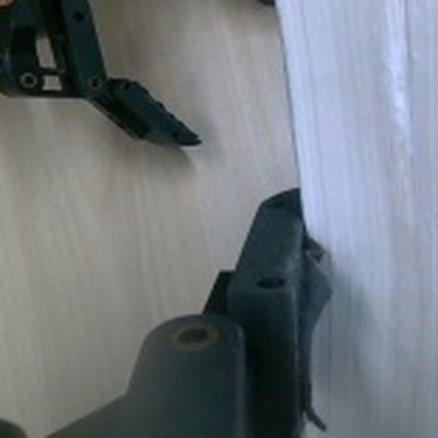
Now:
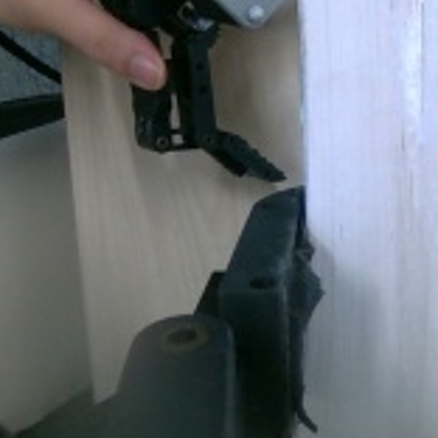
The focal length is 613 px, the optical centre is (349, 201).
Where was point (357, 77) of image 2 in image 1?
moved
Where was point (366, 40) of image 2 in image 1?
moved
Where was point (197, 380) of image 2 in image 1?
on the gripper
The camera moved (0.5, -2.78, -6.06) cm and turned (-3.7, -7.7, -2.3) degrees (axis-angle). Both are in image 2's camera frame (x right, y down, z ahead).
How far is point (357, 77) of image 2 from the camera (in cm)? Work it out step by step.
Match in image 1: it moved, so can't triangulate
Depth by eye ≈ 8.3 cm
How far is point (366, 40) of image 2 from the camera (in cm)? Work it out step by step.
Match in image 1: it moved, so can't triangulate
Depth by eye ≈ 8.2 cm
